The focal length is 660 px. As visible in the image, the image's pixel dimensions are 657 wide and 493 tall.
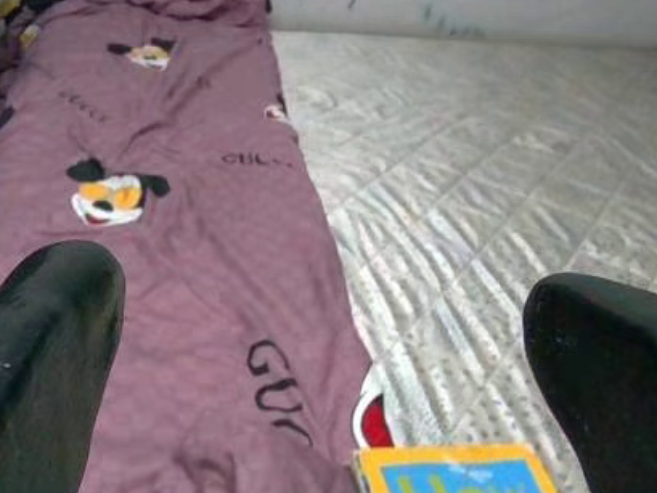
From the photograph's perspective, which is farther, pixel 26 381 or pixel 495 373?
pixel 495 373

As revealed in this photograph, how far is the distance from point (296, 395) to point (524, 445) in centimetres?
20.4

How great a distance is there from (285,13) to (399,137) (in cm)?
55.6

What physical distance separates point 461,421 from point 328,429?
131mm

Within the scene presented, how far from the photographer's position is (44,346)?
0.226 feet

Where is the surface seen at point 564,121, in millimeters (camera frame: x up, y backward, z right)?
(231, -1227, 433)

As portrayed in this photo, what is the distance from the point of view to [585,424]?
0.089m

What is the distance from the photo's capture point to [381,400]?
0.571 meters

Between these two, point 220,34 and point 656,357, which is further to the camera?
point 220,34

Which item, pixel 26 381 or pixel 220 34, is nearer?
pixel 26 381

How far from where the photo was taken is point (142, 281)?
2.165ft

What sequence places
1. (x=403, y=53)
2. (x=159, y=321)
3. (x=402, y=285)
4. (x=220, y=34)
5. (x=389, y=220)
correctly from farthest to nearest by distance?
1. (x=403, y=53)
2. (x=220, y=34)
3. (x=389, y=220)
4. (x=402, y=285)
5. (x=159, y=321)

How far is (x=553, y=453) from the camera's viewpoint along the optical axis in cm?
57.5

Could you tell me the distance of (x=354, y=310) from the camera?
2.292 feet

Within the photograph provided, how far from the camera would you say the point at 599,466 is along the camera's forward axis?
0.282ft

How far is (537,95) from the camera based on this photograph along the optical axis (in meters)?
1.324

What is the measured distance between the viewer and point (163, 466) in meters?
0.465

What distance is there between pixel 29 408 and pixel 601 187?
105.5 centimetres

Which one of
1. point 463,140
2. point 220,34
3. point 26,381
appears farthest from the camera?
point 220,34

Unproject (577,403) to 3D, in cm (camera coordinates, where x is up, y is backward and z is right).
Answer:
(-2.1, -9.1, 3.4)

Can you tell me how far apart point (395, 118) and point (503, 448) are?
0.690 metres

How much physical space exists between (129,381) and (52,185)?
0.353 metres

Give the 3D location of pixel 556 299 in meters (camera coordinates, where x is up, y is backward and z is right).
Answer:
(-0.008, -0.098, 0.033)
